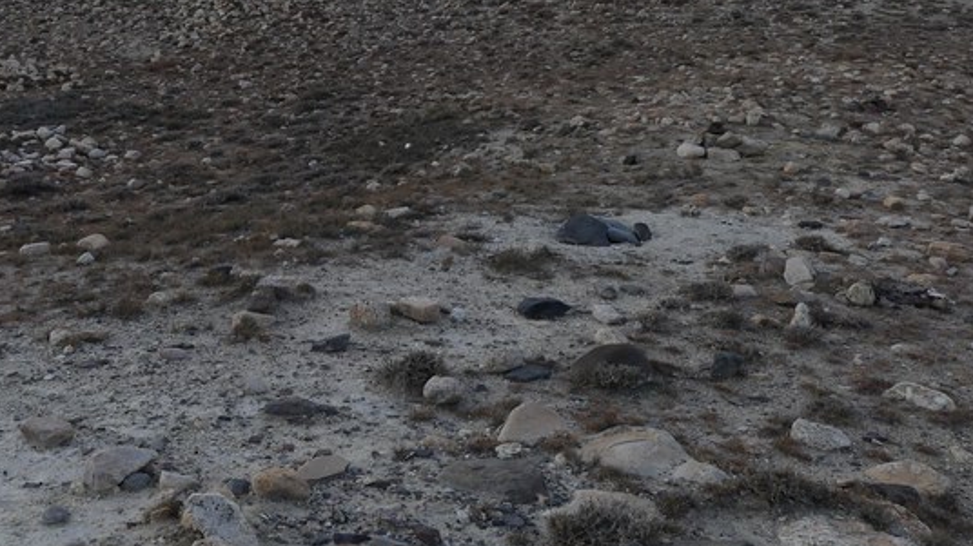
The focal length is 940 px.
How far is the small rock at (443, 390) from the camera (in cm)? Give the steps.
Endpoints: (422, 390), (465, 390)
Actual size: about 29.3 cm
Size in the image = 465 - 422 = 43 px
Depth = focal length * actual size / size in the image = 940 * 29.3 / 43 = 640.5 cm
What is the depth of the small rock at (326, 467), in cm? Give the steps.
Endpoints: (297, 475), (348, 462)
Actual size: about 30.0 cm
Size in the image = sqrt((348 - 297)^2 + (475 - 462)^2) = 53 px
Depth = focal length * actual size / size in the image = 940 * 30.0 / 53 = 532.1 cm
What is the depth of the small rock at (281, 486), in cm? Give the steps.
Endpoints: (250, 485), (310, 486)
Actual size: about 32.5 cm
Size in the image = sqrt((310 - 250)^2 + (486 - 485)^2) = 60 px
Depth = focal length * actual size / size in the image = 940 * 32.5 / 60 = 509.2 cm
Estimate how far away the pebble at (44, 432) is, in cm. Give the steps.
Endpoints: (20, 432), (76, 432)
Actual size: about 35.1 cm
Size in the image = 76 - 20 = 56 px
Depth = focal length * actual size / size in the image = 940 * 35.1 / 56 = 589.2 cm
